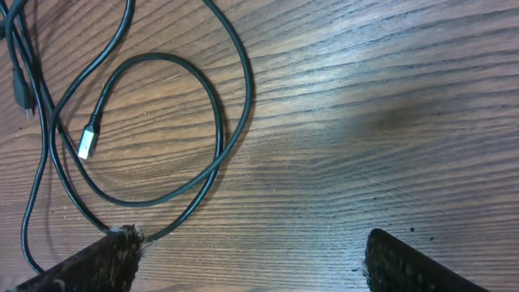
Would the plug at (24, 97) remain out ahead of the end effector after it moves 0.08 meters forward? Return a boolean.
true
Sideways move to line up with the plug at (24, 97), please. I need it in m.
0.212 to the left
